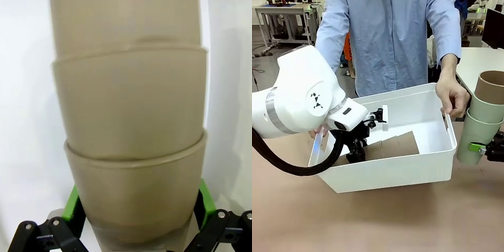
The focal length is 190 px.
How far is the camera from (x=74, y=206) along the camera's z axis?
10.2 centimetres

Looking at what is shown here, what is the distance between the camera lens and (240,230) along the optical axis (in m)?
0.08

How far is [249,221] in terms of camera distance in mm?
77

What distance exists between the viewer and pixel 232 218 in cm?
8.6
